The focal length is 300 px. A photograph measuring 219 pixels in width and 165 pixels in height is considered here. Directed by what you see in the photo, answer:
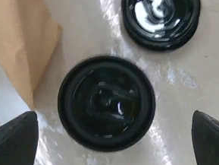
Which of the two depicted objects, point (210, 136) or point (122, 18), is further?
point (122, 18)

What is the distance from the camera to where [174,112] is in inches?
14.31

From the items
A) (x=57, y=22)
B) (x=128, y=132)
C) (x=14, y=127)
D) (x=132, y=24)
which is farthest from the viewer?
(x=57, y=22)

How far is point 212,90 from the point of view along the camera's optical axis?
365 millimetres

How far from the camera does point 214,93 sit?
36.5cm

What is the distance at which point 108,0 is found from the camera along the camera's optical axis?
376mm

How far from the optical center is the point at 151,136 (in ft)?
1.186

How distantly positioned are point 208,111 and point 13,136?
0.297 metres

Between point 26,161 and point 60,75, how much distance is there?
0.245m

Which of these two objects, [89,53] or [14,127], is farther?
[89,53]

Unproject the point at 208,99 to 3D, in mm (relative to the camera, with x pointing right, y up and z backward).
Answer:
(122, -21, -364)

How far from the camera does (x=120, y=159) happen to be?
0.360 metres

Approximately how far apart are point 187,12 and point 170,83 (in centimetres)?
8.7

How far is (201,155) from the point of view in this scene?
0.431ft

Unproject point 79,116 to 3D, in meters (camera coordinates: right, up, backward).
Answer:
(-0.025, -0.029, -0.259)

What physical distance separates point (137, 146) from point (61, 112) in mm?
132

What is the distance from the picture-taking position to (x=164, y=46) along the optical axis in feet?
1.110
